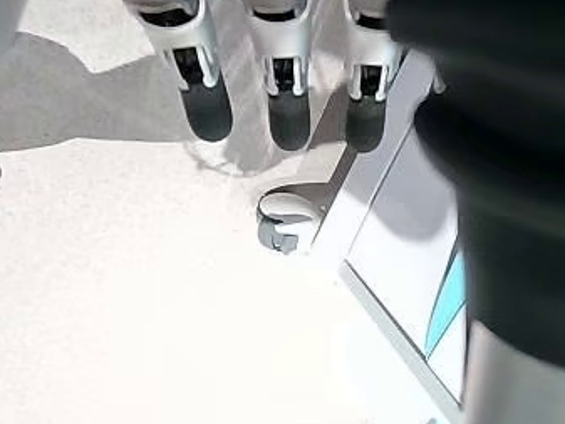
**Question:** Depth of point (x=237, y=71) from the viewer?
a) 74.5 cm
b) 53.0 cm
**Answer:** a)

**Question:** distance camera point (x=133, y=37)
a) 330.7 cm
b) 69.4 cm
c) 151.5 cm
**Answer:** b)

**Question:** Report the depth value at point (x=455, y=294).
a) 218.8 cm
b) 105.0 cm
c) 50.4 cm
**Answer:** c)

